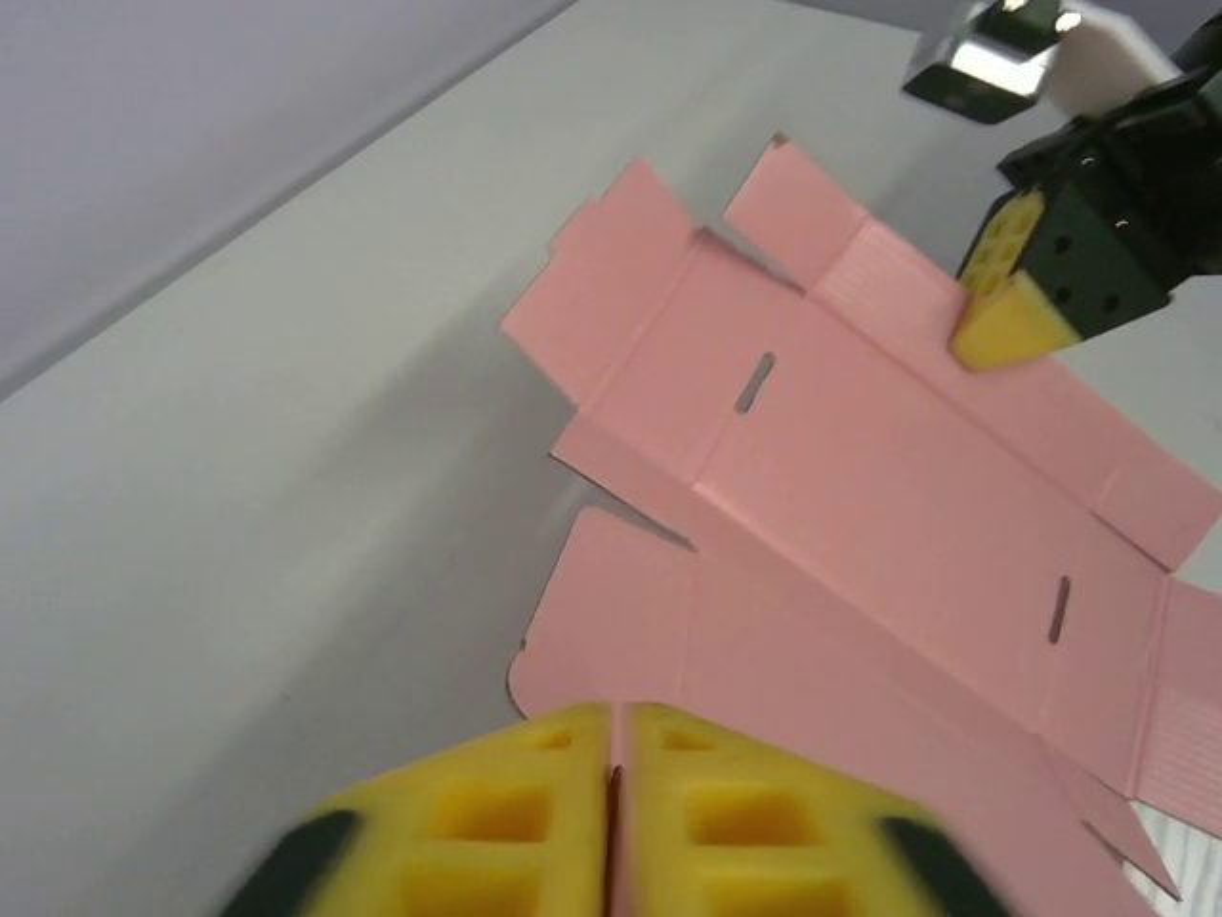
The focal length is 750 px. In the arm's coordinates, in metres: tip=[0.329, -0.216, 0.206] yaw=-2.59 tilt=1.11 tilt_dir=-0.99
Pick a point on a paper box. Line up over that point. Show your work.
Paper box: pixel (860, 478)
Where the gripper would land: below the picture
Error right in the picture ≈ 0.078 m
Error up in the picture ≈ 0.125 m
Picture right, in the arm's axes = (cos(yaw), sin(yaw)) = (cos(-2.59), sin(-2.59)) = (-0.852, -0.524)
Picture up, in the arm's axes = (-sin(yaw), cos(yaw)) = (0.524, -0.852)
Move = error right · picture right + error up · picture up = 0.078 · (-0.852, -0.524) + 0.125 · (0.524, -0.852) = (-0.001, -0.147) m
New position = tip + move = (0.329, -0.216) + (-0.001, -0.147) = (0.328, -0.363) m
Length of the move = √((-0.001)² + (-0.147)²) = 0.147 m
Already lined up (within 0.02 m)? 0.147 ≥ 0.02, so no
